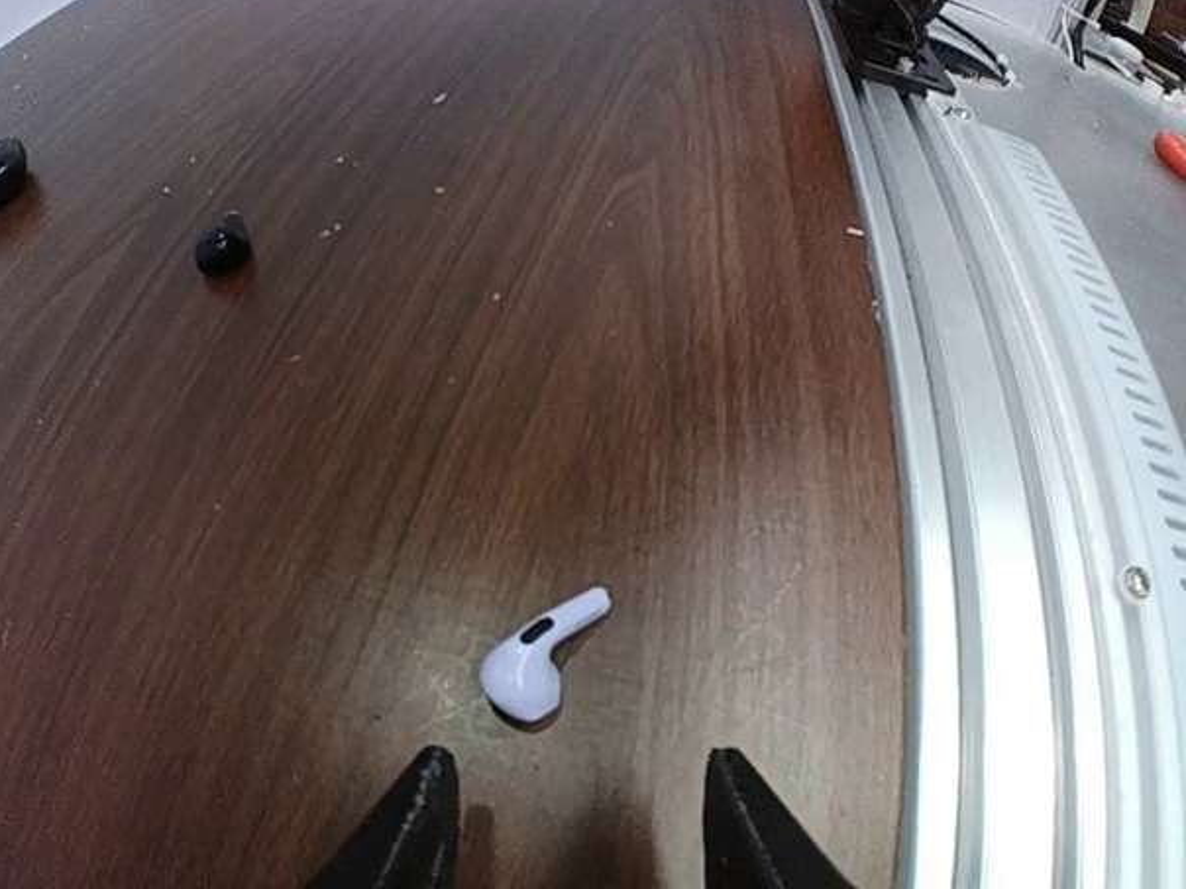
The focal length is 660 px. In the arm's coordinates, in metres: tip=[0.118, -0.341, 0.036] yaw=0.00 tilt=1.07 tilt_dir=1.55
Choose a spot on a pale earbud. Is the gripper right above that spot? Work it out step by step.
Pale earbud: pixel (521, 678)
Where the gripper would land: (577, 798)
Offset right in the image ~ -0.011 m
Offset up in the image ~ 0.021 m
Image right, in the arm's axes = (cos(yaw), sin(yaw)) = (cos(0.00), sin(0.00)) = (1.000, 0.000)
Image up, in the arm's axes = (-sin(yaw), cos(yaw)) = (0.000, 1.000)
Move = offset right * image right + offset up * image up = -0.011 * (1.000, 0.000) + 0.021 * (0.000, 1.000) = (-0.011, 0.021) m
New position = tip + move = (0.118, -0.341) + (-0.011, 0.021) = (0.107, -0.320) m
Distance to move = sqrt((-0.011)**2 + 0.021**2) = 0.024 m
Lined up (within 0.02 m)? 0.024 >= 0.02, so no
